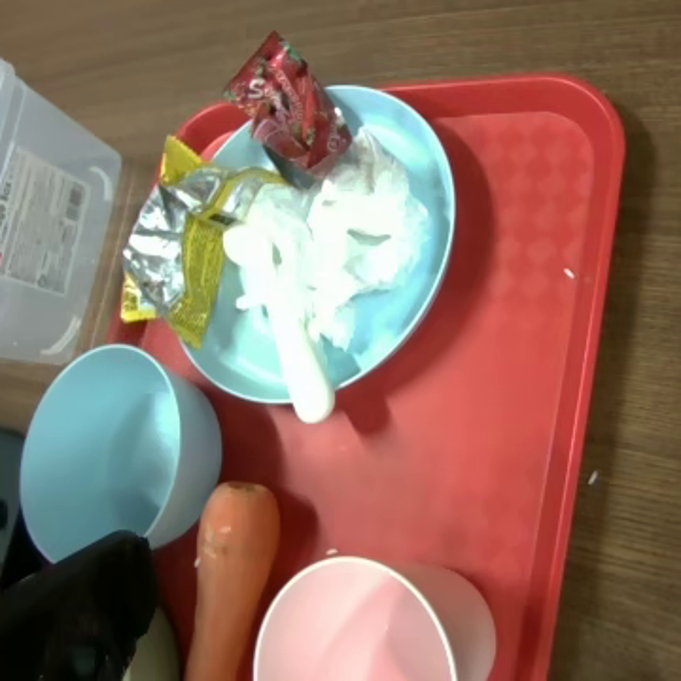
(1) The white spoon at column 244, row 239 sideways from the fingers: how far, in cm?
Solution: I need to move sideways to line up with the white spoon at column 244, row 239, and the move is 10.2 cm to the left.
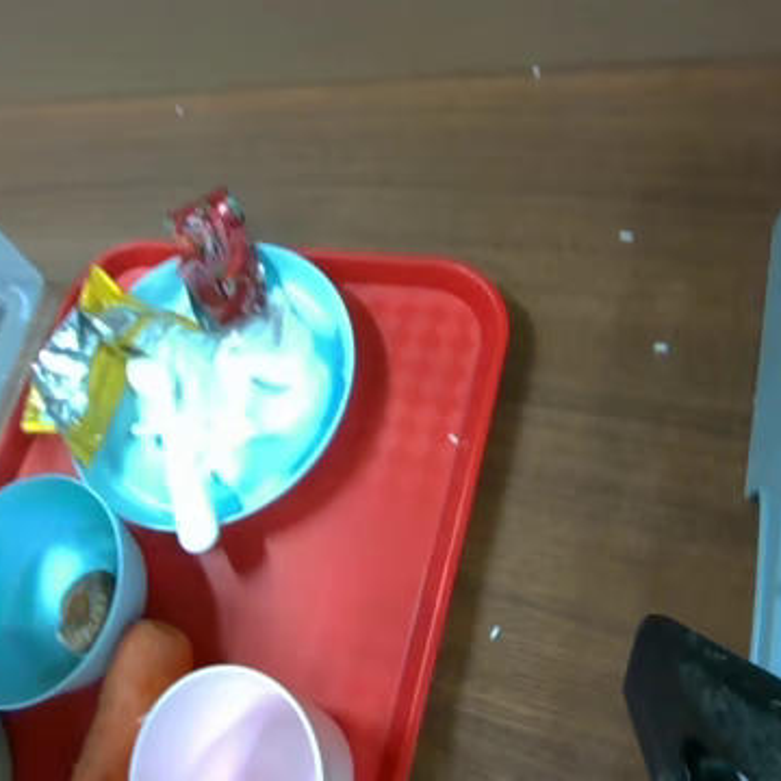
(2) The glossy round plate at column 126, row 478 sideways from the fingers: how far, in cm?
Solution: I need to move sideways to line up with the glossy round plate at column 126, row 478, and the move is 9.9 cm to the left.
